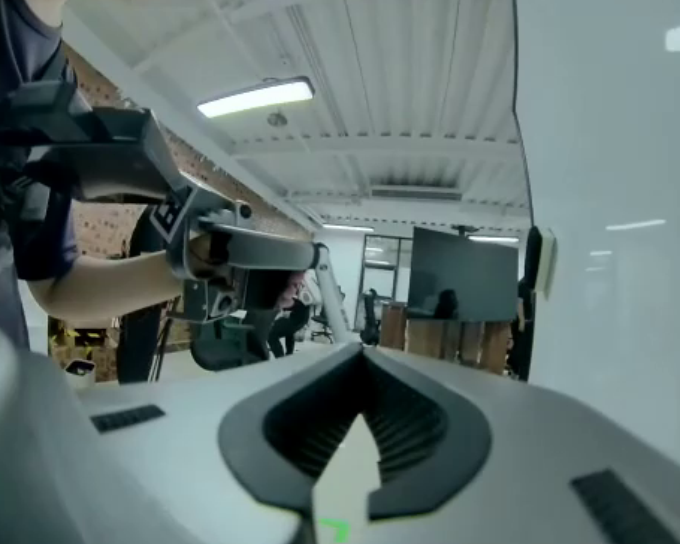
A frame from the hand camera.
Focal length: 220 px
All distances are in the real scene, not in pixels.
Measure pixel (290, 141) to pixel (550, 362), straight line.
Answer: roughly 3.09 m
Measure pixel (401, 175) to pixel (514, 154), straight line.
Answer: roughly 1.64 m
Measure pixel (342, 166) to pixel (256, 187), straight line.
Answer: roughly 1.49 m
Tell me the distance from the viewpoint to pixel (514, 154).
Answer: roughly 1.86 m
